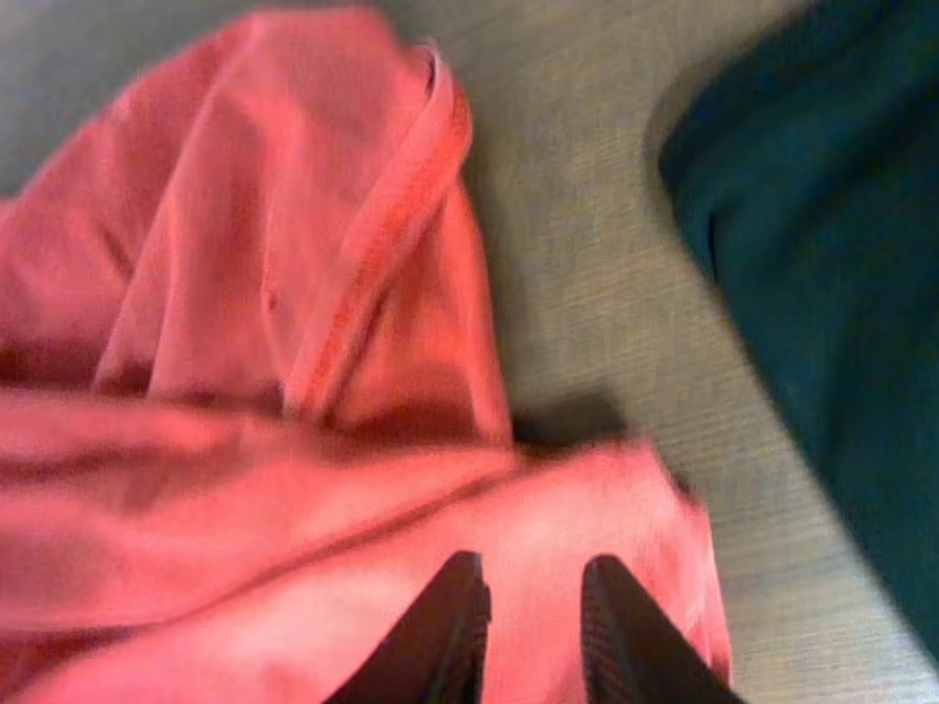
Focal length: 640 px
The red fabric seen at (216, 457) lies to the gripper's left.
The forward offset of the red fabric from the gripper's fingertips along the gripper's pointing direction is 8.9 centimetres.
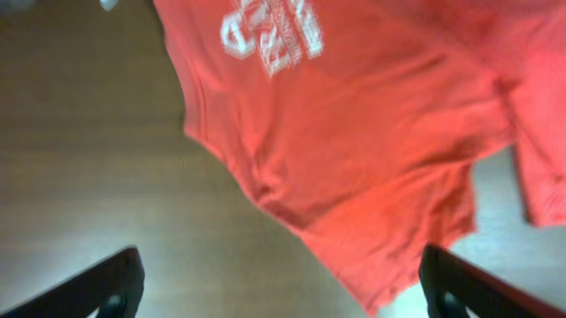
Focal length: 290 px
The red fabric seen at (348, 131) lies to the gripper's right.
The forward offset of the red fabric seen at (348, 131) from the gripper's fingertips along the gripper's pointing direction is 23.2 centimetres.
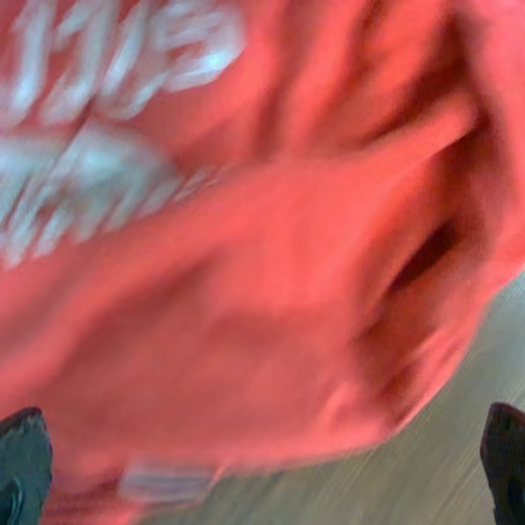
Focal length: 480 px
The red cloth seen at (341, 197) lies to the gripper's right.
The forward offset of the red cloth from the gripper's fingertips along the gripper's pointing direction is 13.4 centimetres.
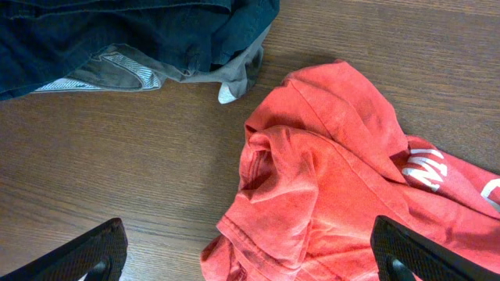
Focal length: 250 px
The red cloth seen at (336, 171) lies to the gripper's right.
The forward offset of the red cloth from the gripper's fingertips along the gripper's pointing direction is 11.5 centimetres.
